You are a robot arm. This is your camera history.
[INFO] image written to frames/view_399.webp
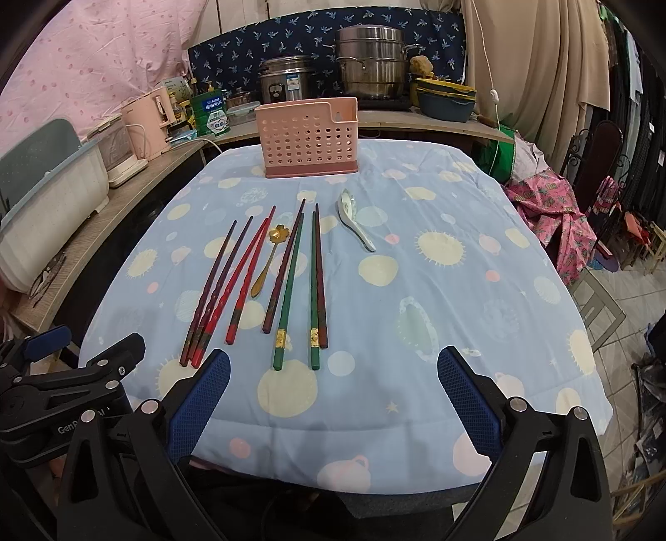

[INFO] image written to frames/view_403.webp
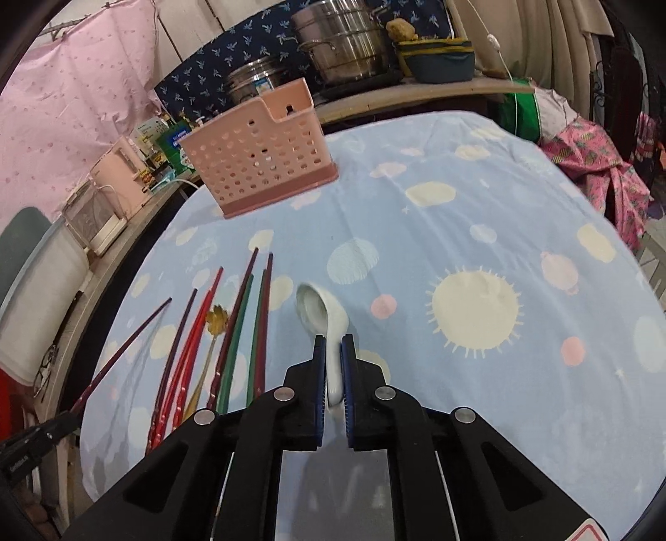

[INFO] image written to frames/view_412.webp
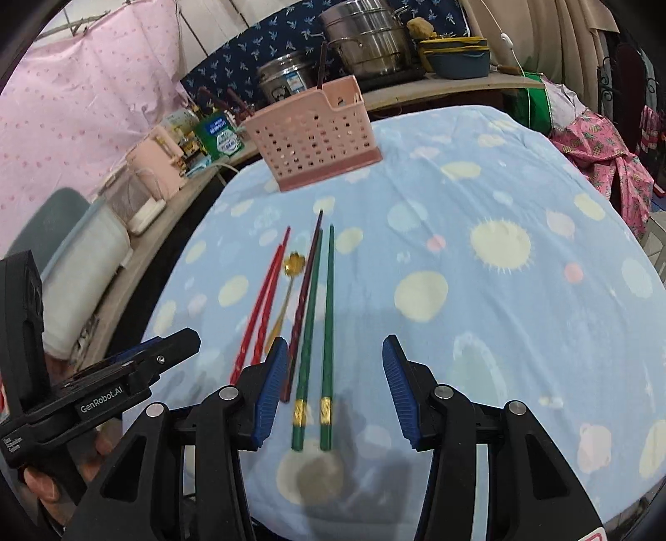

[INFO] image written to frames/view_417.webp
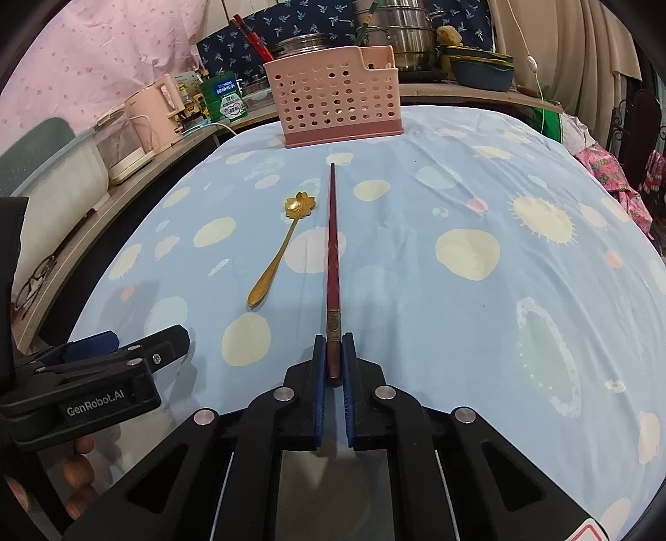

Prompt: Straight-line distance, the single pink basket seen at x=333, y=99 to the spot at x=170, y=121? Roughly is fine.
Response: 25 inches

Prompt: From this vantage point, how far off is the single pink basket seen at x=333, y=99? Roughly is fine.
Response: 12 inches

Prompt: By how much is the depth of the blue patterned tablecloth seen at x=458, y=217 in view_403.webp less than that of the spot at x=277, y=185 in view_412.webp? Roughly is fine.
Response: 10 inches

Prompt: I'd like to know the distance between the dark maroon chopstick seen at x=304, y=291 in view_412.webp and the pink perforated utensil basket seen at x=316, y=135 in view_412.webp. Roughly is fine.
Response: 10 inches

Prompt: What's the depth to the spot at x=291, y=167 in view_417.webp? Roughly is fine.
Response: 12 inches

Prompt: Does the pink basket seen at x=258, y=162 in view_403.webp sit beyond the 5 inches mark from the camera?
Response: yes

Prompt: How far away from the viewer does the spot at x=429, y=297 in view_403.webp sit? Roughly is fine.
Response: 7 inches

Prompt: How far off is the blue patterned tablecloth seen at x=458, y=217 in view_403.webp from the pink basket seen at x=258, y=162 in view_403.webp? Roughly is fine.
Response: 10 inches

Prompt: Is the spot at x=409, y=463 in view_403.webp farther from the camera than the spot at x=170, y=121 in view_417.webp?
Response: no

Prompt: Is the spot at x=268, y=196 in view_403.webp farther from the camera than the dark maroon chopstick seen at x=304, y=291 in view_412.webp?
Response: yes

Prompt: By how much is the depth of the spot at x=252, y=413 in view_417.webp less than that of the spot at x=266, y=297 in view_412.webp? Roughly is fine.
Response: 8 inches

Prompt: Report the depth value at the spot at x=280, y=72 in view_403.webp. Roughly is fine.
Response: 28 inches

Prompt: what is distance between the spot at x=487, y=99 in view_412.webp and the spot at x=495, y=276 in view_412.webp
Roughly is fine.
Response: 30 inches

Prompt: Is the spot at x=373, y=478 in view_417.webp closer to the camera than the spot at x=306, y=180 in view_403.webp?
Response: yes

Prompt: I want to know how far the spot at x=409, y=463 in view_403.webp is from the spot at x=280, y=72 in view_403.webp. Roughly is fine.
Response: 42 inches

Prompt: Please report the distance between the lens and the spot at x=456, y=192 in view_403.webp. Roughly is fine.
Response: 9 inches

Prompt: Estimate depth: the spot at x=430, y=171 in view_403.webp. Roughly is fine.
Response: 11 inches

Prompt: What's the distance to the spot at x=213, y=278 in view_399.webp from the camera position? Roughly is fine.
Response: 12 inches

